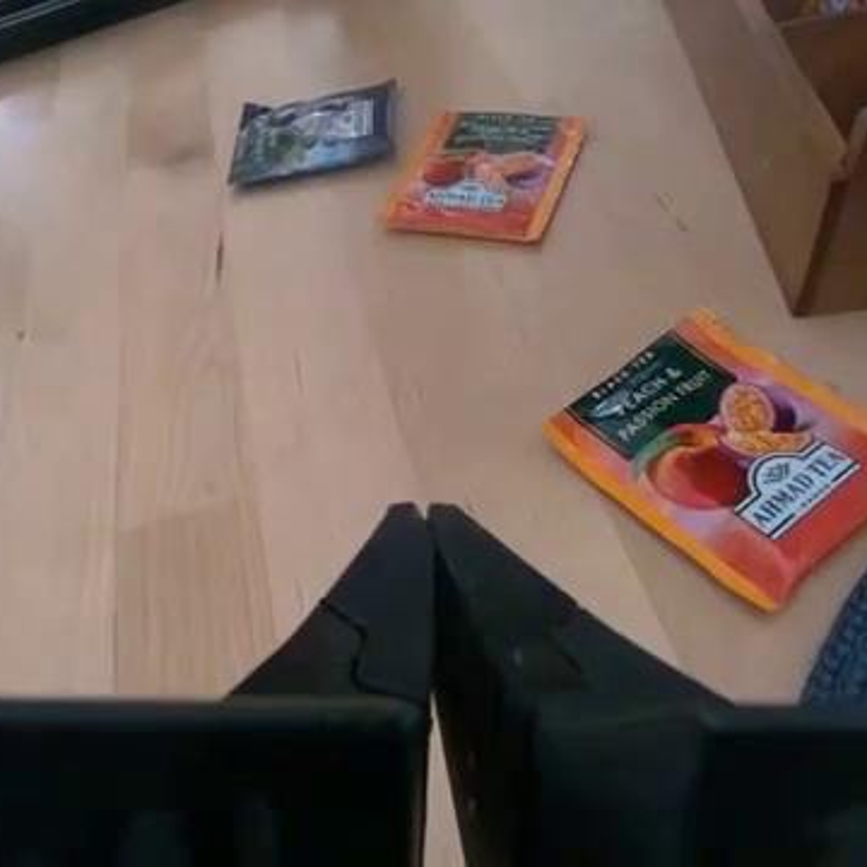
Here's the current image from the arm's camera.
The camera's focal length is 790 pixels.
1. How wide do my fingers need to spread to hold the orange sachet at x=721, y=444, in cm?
7.3
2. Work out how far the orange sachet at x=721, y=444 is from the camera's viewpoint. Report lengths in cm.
20.8
